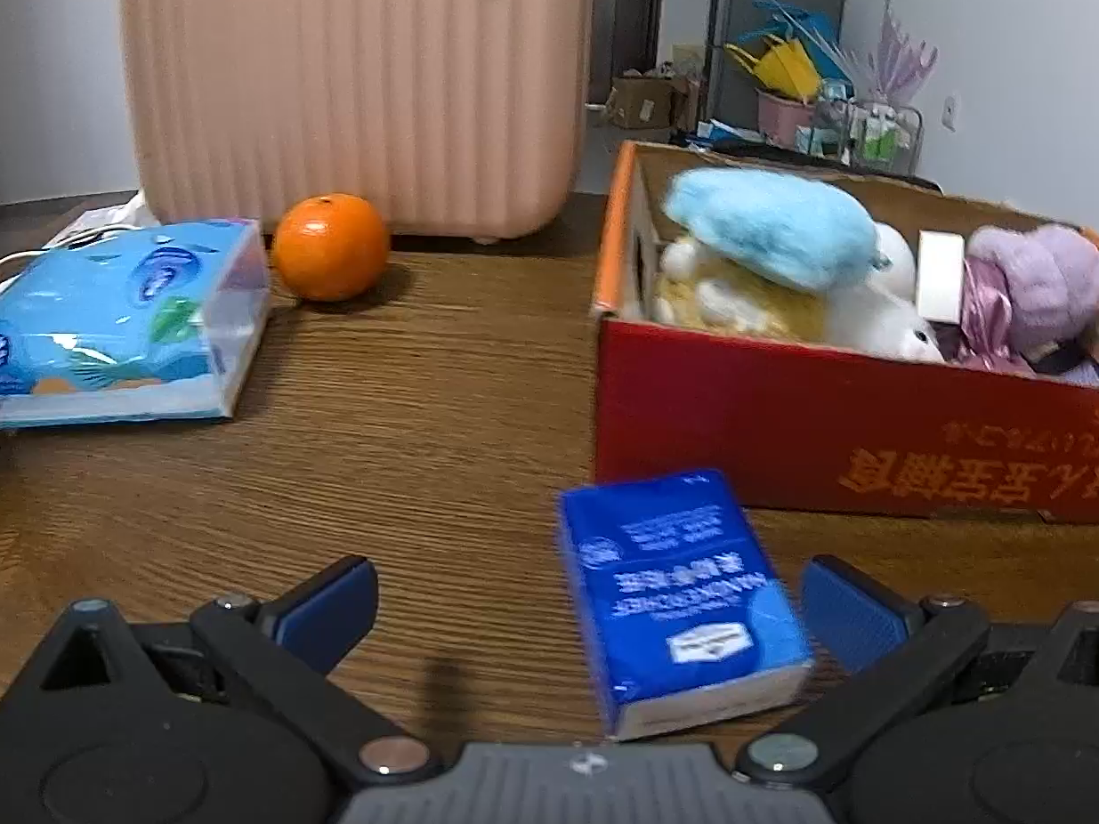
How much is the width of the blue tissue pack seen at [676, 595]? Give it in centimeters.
approximately 5.4cm
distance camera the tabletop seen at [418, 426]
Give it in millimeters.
approximately 260mm
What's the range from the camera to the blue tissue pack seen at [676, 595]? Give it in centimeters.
approximately 16.7cm
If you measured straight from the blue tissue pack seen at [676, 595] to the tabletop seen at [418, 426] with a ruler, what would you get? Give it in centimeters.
approximately 13.6cm
